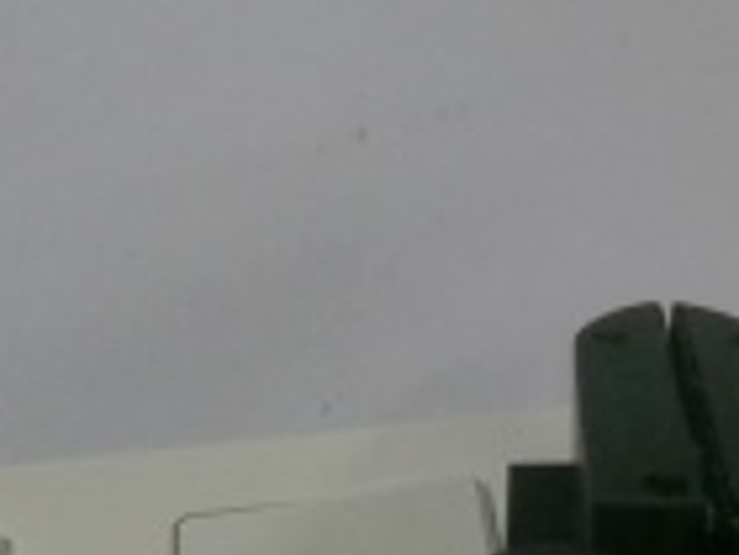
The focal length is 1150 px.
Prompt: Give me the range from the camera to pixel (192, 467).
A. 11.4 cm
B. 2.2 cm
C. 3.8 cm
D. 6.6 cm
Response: A

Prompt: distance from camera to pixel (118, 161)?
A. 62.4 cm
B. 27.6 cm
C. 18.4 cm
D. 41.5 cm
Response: C

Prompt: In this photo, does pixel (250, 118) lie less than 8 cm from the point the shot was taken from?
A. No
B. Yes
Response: A

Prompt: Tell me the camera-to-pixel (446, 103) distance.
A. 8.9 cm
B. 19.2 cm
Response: B

